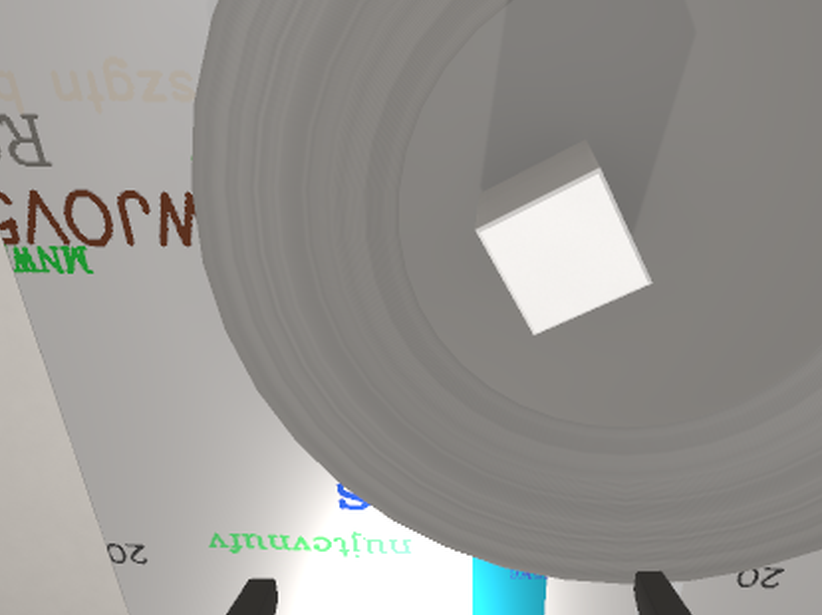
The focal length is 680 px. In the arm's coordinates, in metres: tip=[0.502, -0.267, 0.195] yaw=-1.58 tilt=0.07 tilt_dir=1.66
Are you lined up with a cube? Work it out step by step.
Cube: at (558, 239)
Going straight down, the gripper lands at: (482, 250)
Error right in the image ≈ 0.020 m
Error up in the image ≈ 0.016 m
Image right, in the arm's axes = (cos(yaw), sin(yaw)) = (cos(-1.58), sin(-1.58)) = (-0.009, -1.000)
Image up, in the arm's axes = (-sin(yaw), cos(yaw)) = (1.000, -0.009)
Move = error right × image right + error up × image up = 0.020 × (-0.009, -1.000) + 0.016 × (1.000, -0.009) = (0.016, -0.020) m
Target = tip + move = (0.502, -0.267) + (0.016, -0.020) = (0.518, -0.287) m
Length of the move = √(0.016² + (-0.020)²) = 0.026 m
Lined up (within 0.02 m)? 0.026 ≥ 0.02, so no
